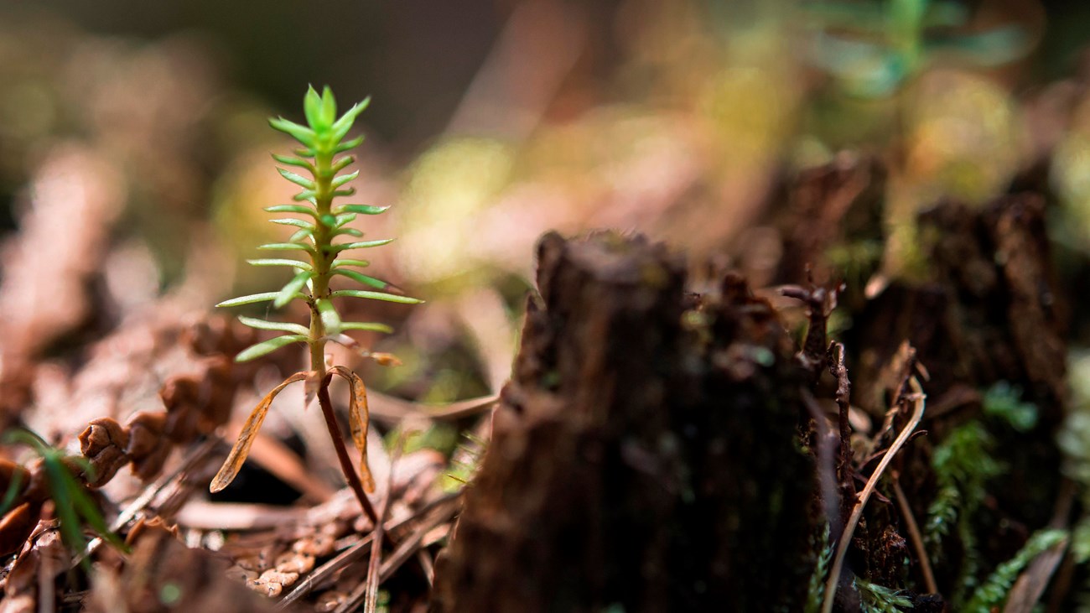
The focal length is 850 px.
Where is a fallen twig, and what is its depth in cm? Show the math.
Location: (867, 494)
Edges: (821, 608), (921, 387)
Span in pixels = √((921 - 821)² + (608 - 387)²) = 243 px
True span ≈ 3.3 cm
Depth = focal length × true span / span in pixels = 850 × 3.3 / 243 = 11.5 cm
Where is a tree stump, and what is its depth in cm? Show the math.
Location: (639, 449)
Edges: (583, 610), (682, 263)
Span in pixels = √((682 - 583)² + (610 - 263)²) = 361 px
True span ≈ 4.2 cm
Depth = focal length × true span / span in pixels = 850 × 4.2 / 361 = 9.9 cm
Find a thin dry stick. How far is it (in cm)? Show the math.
Location: (358, 552)
Edges: (277, 605), (460, 493)
Span in pixels = √((460 - 277)² + (605 - 493)²) = 215 px
True span ≈ 3.3 cm
Depth = focal length × true span / span in pixels = 850 × 3.3 / 215 = 13.0 cm
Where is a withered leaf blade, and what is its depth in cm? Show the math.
Location: (359, 423)
Edges: (349, 370), (370, 493)
Span in pixels = √((370 - 349)² + (493 - 370)²) = 125 px
True span ≈ 1.8 cm
Depth = focal length × true span / span in pixels = 850 × 1.8 / 125 = 12.2 cm
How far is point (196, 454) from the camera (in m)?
0.151
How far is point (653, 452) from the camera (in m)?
0.098
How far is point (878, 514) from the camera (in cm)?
12.2
